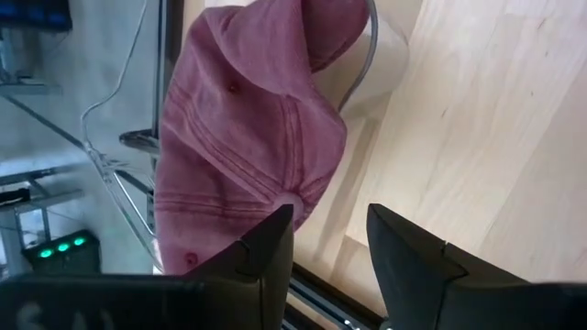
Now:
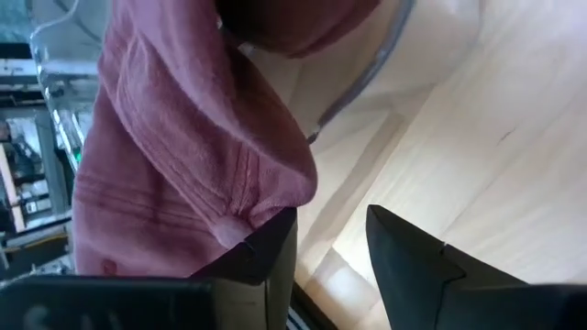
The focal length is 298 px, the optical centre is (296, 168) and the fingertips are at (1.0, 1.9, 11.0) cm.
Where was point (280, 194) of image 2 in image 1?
[320, 168]
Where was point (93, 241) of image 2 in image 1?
[178, 238]
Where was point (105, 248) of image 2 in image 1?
[187, 243]
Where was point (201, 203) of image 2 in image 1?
[262, 188]
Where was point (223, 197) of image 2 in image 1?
[278, 181]
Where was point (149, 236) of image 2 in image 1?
[220, 228]
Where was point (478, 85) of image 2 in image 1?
[418, 86]
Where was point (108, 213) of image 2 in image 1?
[189, 215]
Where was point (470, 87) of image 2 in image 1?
[414, 88]
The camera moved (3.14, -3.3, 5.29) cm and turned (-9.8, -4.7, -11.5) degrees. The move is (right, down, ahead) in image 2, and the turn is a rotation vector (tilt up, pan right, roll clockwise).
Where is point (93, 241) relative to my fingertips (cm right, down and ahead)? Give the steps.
Same point in image 1: (178, 238)
Lens distortion: small
Corrected for the turn = (178, 238) rotated by (9.8, 4.7, 11.5) degrees = (201, 164)
Parallax in x = 201 - 93 = 108 px
Pixels from centre = 201 - 296 = -95 px
Depth = (focal length · move right - pixels from centre · move ahead) / parallax = (298 · 3.14 - (-95) · 5.29) / 108 = (935.72 - (-502.55)) / 108 = 1438.27 / 108 = 13.3 cm
Right of the camera = (x - centre x) · depth / focal length = (93 - 296) · 13.3 / 298 = -9.1 cm
Down from the camera = (y - centre y) · depth / focal length = (241 - 168) · 13.3 / 298 = 3.3 cm
Offset = (right, down, depth) - fingertips = (-9.1, 3.3, 13.3) - (1.0, 1.9, 11.0) = (-10.1, 1.4, 2.3) cm
Is that point where the fingertips would close? no
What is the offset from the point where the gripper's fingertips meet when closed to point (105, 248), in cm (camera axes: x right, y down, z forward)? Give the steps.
Same point in image 1: (187, 243)
Lens distortion: small
Corrected for the turn = (187, 243) rotated by (9.8, 4.7, 11.5) degrees = (209, 170)
Parallax in x = 209 - 105 = 104 px
Pixels from centre = 209 - 296 = -87 px
Depth = (focal length · move right - pixels from centre · move ahead) / parallax = (298 · 3.14 - (-87) · 5.29) / 104 = (935.72 - (-460.23)) / 104 = 1395.95 / 104 = 13.4 cm
Right of the camera ≈ -8.7 cm
Down from the camera ≈ 3.7 cm
Offset = (right, down, depth) - fingertips = (-8.7, 3.7, 13.4) - (1.0, 1.9, 11.0) = (-9.7, 1.8, 2.4) cm
Is that point where the fingertips would close? no
